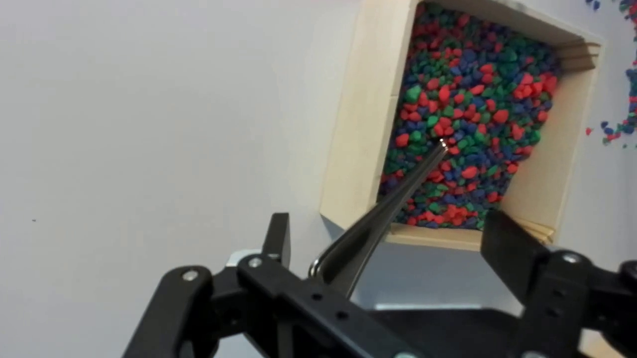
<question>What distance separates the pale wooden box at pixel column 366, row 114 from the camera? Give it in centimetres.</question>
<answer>Approx. 19.2 cm</answer>
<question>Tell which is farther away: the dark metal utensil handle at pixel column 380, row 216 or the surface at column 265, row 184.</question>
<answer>The surface at column 265, row 184</answer>
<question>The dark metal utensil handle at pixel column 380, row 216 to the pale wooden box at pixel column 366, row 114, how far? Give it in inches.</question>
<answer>Approx. 2.2 in</answer>
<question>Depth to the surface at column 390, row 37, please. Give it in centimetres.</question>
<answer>Approx. 18.0 cm</answer>
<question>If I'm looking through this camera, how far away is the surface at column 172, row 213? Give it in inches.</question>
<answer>Approx. 8.0 in</answer>
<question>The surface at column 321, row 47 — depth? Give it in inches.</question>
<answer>Approx. 8.6 in</answer>
